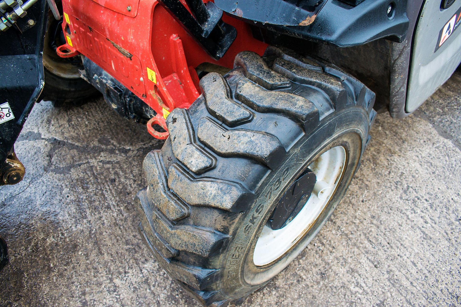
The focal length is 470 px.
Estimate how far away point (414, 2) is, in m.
1.142
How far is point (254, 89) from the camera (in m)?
1.124
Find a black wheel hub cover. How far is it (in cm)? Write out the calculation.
Location: (293, 200)
Edge pixels: (273, 229), (313, 171)
Span in pixels = sqrt((313 - 273)**2 + (229 - 171)**2) = 70 px
Actual span ~ 20.0 cm
Distance = focal length * actual span / span in pixels = 470 * 20.0 / 70 = 134.3 cm
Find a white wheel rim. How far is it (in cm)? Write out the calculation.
Location: (308, 212)
Edge pixels: (260, 265), (345, 150)
Span in pixels = sqrt((345 - 260)**2 + (265 - 150)**2) = 143 px
Actual span ~ 44.1 cm
Distance = focal length * actual span / span in pixels = 470 * 44.1 / 143 = 144.9 cm
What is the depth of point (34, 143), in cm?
189.1
